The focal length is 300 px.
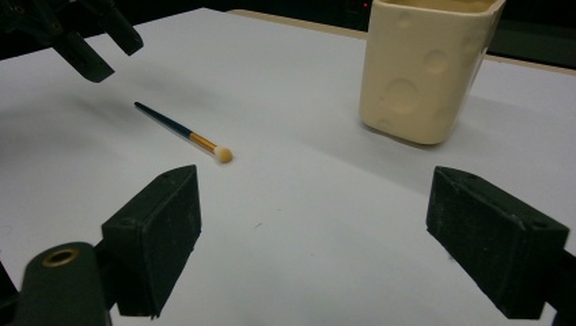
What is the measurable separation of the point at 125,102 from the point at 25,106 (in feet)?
0.387

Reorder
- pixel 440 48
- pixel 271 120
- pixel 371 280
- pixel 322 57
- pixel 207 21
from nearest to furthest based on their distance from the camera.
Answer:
pixel 371 280 → pixel 440 48 → pixel 271 120 → pixel 322 57 → pixel 207 21

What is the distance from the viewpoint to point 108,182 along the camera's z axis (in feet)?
0.783

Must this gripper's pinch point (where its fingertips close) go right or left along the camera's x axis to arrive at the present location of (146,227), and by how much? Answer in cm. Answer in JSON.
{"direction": "left", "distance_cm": 3.9}

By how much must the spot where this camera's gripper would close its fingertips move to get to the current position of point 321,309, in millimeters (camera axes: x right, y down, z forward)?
(9, 71, 43)

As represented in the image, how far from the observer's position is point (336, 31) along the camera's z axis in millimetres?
574

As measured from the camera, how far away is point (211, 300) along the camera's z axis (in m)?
0.161

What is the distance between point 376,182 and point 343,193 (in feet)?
0.097

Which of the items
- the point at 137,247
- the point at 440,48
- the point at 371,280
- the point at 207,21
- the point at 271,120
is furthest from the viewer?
the point at 207,21

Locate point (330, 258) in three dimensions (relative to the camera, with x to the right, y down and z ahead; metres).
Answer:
(0.026, 0.058, 0.178)

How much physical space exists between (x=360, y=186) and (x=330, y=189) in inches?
0.90

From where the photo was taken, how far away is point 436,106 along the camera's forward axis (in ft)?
0.738

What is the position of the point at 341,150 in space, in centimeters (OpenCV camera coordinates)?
(4.8, -1.1, 25.9)

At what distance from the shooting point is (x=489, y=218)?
7.3 centimetres

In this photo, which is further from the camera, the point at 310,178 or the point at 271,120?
the point at 271,120

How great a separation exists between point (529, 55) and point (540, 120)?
4.945 feet

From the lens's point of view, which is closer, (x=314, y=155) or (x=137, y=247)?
(x=137, y=247)

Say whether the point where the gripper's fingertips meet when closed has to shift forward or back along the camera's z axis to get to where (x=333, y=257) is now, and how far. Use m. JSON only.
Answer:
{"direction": "forward", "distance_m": 0.067}

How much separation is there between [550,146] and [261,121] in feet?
0.848

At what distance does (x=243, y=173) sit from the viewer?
0.241 metres

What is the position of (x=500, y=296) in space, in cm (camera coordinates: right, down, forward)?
(5.2, 3.3, 7.1)

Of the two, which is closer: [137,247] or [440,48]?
[137,247]

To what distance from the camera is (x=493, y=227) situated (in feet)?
0.235

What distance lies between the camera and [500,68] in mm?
372

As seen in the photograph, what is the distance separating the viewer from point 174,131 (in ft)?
0.960

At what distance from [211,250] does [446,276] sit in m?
0.140

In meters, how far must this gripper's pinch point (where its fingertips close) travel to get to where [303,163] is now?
0.135
